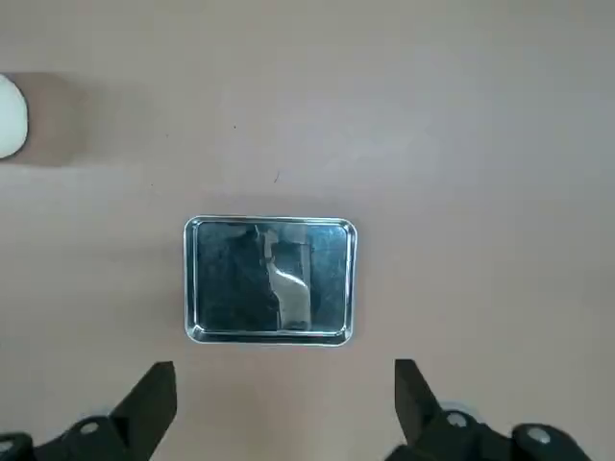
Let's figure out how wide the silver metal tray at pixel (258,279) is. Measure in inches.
10.4 in
